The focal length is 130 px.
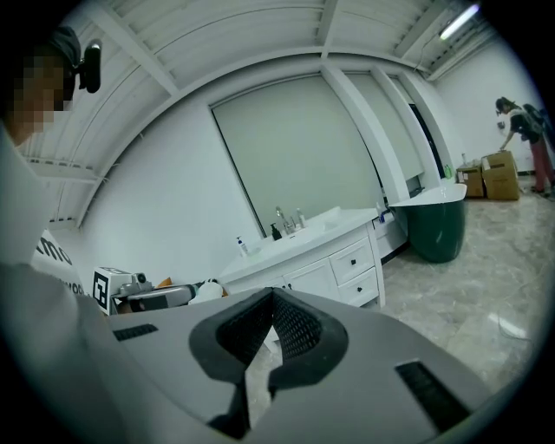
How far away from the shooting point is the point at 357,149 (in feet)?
4.163

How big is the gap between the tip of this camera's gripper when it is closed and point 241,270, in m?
0.641

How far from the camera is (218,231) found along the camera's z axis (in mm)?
1160

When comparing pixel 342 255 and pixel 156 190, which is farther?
pixel 156 190

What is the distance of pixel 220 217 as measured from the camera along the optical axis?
1.149 metres

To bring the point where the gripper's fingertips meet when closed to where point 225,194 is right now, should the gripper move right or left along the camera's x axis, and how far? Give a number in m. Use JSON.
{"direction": "left", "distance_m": 0.450}

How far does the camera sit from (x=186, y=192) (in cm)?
112.8

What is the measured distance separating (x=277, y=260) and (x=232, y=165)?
3.551 feet

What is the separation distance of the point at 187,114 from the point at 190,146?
46.8cm

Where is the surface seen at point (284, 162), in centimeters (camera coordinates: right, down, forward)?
(8.1, -62.5, 128.0)

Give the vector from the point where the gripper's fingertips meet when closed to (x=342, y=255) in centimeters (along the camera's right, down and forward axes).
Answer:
(40.1, 13.9, 60.5)

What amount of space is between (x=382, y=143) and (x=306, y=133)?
872mm

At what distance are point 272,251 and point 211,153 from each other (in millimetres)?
1075

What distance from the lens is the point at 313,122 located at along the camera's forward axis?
123.1 centimetres

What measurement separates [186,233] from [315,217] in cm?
126.4

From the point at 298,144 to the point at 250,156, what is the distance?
53.1 cm

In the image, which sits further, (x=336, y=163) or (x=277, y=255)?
(x=336, y=163)

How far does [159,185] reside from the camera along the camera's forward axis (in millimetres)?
1121

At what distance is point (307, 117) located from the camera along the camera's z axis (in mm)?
1224

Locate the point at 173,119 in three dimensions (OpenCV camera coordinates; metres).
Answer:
(-1.220, -1.228, 1.056)

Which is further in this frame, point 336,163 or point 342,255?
point 336,163

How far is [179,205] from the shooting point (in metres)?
1.138

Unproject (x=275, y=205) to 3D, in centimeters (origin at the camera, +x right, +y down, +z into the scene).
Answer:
(-0.8, -17.3, 132.6)

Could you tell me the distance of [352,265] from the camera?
0.719m

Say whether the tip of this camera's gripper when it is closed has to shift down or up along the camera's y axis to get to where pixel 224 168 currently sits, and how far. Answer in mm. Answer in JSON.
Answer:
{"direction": "up", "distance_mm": 556}
